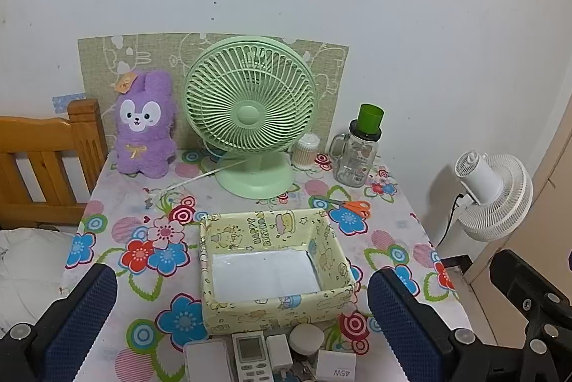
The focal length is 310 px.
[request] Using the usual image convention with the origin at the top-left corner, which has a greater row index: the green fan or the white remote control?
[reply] The white remote control
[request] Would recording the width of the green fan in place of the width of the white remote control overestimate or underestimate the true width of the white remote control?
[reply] Overestimate
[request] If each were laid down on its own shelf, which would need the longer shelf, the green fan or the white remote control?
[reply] The green fan
